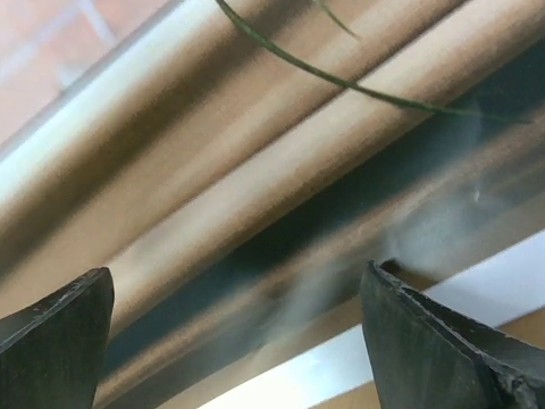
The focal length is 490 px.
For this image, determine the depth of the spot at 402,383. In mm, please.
111 mm

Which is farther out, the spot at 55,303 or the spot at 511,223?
the spot at 511,223

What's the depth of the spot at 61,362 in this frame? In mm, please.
101 mm

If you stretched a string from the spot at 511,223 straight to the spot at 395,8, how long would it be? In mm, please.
68 mm

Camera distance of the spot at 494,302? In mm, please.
133 mm

